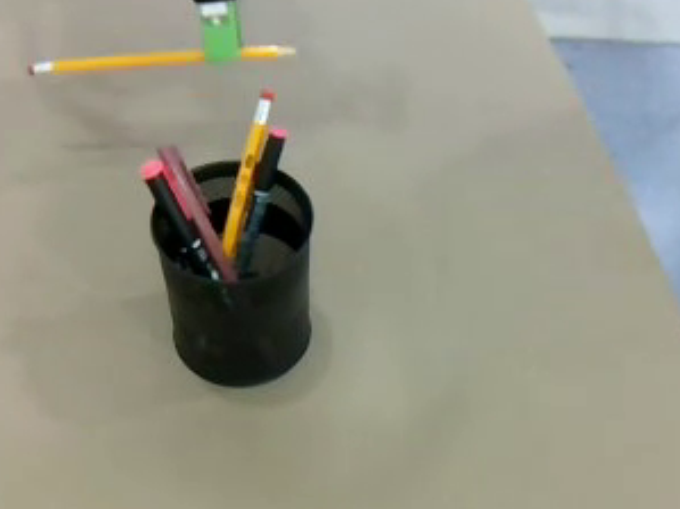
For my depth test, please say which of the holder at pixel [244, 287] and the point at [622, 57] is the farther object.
point at [622, 57]
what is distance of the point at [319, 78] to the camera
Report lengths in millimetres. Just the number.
647
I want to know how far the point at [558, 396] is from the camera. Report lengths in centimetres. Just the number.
47.0
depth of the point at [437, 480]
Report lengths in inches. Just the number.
17.0
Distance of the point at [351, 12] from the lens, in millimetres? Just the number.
710
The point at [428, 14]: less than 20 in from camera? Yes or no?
No.
